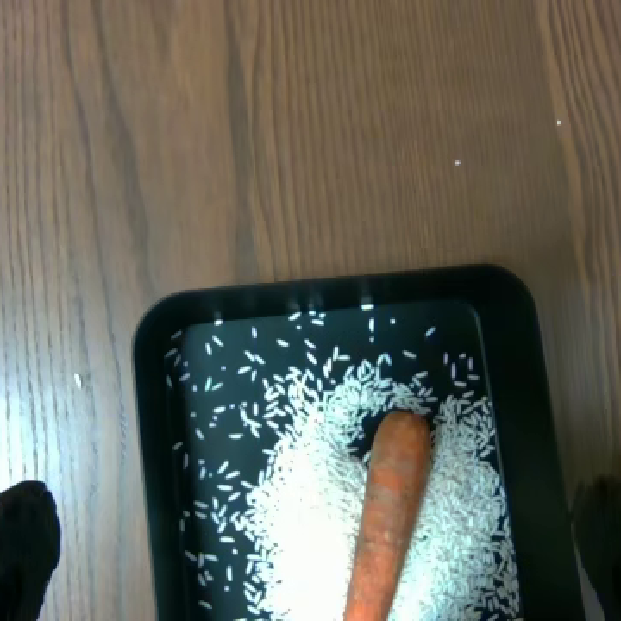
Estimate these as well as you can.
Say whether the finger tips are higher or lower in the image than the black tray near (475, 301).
lower
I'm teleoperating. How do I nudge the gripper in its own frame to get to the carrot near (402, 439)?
right: 1.7 in; down: 3.9 in; forward: 5.5 in
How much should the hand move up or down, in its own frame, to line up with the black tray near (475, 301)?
down: 2.1 in
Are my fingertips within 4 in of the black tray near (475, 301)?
no
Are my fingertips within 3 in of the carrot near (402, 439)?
no
